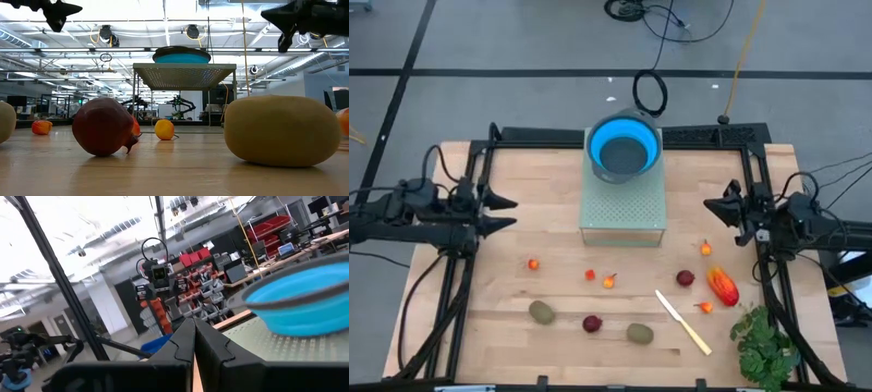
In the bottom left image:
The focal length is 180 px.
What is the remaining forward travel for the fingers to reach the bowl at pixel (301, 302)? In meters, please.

0.106 meters.

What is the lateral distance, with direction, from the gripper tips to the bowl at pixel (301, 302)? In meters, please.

Right by 0.148 meters.

